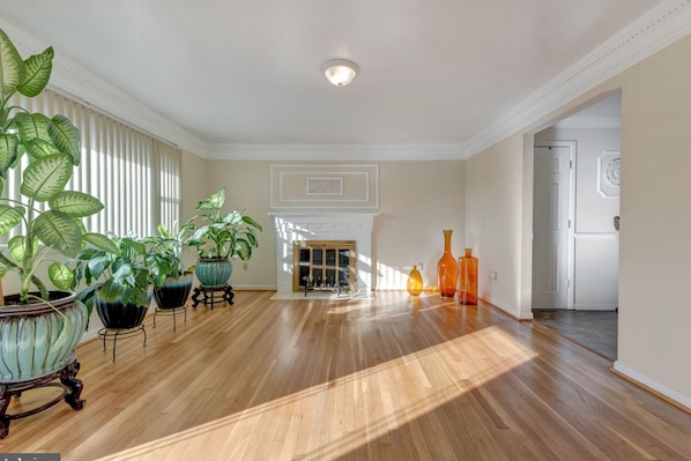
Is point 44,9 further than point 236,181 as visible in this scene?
No

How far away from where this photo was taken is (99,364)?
7.79 ft

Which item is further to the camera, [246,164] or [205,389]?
[246,164]

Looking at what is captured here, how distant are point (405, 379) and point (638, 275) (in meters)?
1.74

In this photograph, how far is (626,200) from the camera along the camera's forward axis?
2133mm

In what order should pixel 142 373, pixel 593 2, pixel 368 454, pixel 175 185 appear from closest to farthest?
1. pixel 368 454
2. pixel 593 2
3. pixel 142 373
4. pixel 175 185

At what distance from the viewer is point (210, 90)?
3.02 m

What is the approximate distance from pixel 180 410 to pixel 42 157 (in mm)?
1531

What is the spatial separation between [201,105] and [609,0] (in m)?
3.54

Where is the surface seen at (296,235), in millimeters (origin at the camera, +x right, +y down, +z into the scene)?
(-799, 76, 5010)

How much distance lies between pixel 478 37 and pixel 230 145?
4075 millimetres

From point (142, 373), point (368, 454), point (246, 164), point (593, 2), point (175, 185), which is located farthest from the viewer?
point (246, 164)

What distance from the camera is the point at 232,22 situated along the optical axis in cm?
199

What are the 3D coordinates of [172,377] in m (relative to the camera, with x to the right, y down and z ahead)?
(-1.22, 1.04, 2.16)

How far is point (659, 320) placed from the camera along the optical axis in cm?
189

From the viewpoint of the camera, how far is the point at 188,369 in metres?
2.28

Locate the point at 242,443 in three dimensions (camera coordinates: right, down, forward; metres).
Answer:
(-0.50, 1.04, 1.49)

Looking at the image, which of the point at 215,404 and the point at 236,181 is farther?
the point at 236,181

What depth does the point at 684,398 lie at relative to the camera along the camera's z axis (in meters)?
1.73

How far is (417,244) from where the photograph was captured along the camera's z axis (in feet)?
16.7

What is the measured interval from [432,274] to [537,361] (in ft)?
8.75

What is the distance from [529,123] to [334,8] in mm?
2508

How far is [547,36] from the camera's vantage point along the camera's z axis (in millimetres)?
2095
